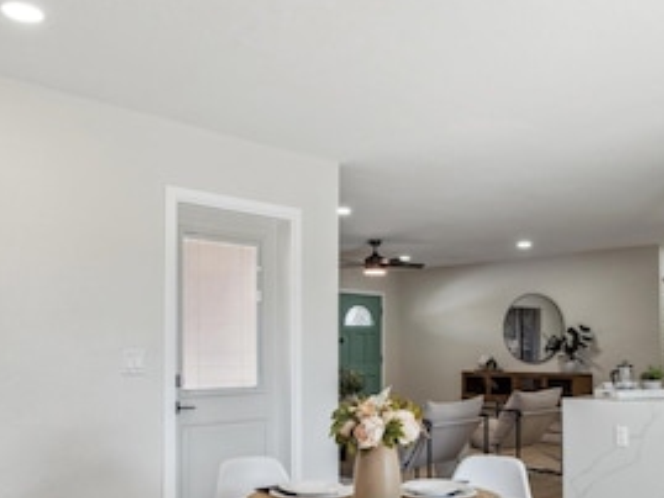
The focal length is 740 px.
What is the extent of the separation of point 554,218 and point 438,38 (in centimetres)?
421

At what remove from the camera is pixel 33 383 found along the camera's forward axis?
339 cm

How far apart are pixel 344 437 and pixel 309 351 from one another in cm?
244

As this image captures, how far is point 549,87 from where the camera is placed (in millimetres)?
3457

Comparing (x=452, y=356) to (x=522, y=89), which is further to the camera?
(x=452, y=356)

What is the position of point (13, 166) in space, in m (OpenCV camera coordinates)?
(-1.42, -0.35, 3.47)

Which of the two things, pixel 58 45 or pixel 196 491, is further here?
pixel 196 491

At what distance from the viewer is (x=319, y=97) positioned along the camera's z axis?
11.9 ft

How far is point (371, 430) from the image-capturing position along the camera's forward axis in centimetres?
202

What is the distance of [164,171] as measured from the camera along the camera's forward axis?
4.00 metres

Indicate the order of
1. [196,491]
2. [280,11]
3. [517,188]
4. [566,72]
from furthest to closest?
[517,188]
[196,491]
[566,72]
[280,11]

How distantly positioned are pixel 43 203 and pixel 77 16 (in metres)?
1.02

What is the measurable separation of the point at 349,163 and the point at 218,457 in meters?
2.04

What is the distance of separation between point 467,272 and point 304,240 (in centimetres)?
646

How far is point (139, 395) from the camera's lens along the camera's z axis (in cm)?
373

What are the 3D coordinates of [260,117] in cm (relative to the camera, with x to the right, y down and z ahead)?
(-36, -66, 394)

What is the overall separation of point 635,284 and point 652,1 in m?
6.76

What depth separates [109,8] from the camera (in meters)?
2.79

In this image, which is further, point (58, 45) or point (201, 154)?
point (201, 154)

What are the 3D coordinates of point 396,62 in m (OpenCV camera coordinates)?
(0.28, -0.77, 3.21)

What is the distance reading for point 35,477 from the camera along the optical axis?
10.9 feet

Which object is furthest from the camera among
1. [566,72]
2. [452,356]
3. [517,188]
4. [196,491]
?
[452,356]

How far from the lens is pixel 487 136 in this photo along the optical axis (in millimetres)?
4245
